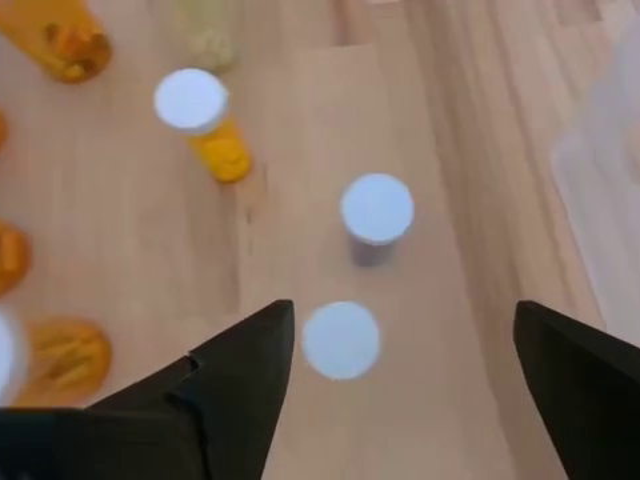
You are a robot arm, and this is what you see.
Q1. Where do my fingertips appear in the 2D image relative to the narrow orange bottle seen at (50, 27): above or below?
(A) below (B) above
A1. A

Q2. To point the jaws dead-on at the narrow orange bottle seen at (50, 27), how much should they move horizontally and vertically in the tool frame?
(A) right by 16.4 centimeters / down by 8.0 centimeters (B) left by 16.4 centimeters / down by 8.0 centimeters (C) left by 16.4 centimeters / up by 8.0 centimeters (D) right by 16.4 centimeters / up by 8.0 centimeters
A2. C

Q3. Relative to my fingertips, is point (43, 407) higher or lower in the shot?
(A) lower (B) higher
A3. A

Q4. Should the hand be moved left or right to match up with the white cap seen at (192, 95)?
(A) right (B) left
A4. B

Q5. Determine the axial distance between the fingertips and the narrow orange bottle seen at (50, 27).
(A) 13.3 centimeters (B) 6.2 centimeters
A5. A

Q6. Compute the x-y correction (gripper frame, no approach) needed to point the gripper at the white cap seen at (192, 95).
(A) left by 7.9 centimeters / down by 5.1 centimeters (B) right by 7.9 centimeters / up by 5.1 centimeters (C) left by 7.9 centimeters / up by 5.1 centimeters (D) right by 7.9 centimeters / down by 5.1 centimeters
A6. C

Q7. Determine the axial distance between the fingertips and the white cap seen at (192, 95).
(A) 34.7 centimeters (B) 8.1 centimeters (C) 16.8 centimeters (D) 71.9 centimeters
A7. B

